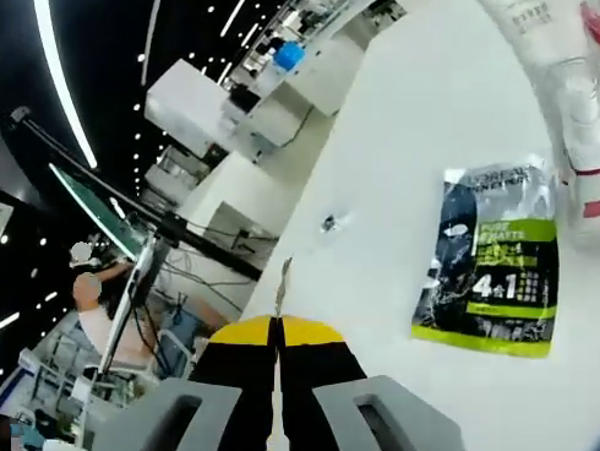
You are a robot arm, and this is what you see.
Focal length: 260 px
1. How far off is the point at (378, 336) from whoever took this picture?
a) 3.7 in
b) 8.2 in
b
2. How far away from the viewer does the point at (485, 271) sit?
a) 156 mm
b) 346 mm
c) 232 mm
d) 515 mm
a
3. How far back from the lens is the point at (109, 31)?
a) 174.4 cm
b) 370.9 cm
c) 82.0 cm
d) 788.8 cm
a
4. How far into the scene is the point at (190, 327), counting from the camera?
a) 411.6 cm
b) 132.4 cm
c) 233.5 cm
b
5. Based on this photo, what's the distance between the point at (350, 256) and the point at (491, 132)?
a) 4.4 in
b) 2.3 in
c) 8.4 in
c
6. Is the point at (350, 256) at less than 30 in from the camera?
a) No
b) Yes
b
